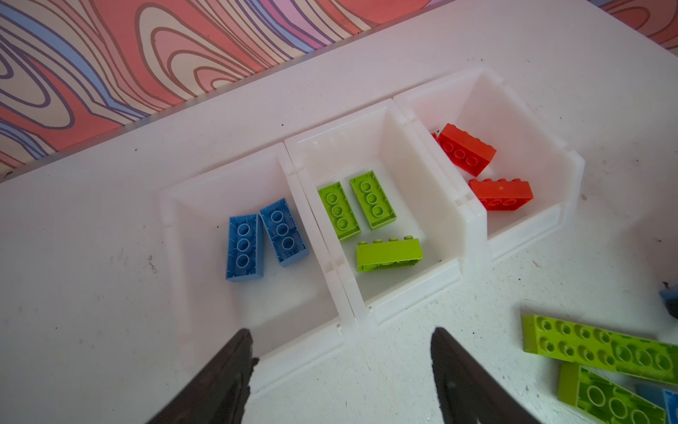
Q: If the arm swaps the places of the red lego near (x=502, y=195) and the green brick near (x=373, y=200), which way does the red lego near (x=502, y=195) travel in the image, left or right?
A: left
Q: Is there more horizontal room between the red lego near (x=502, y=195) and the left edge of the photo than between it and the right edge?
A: yes
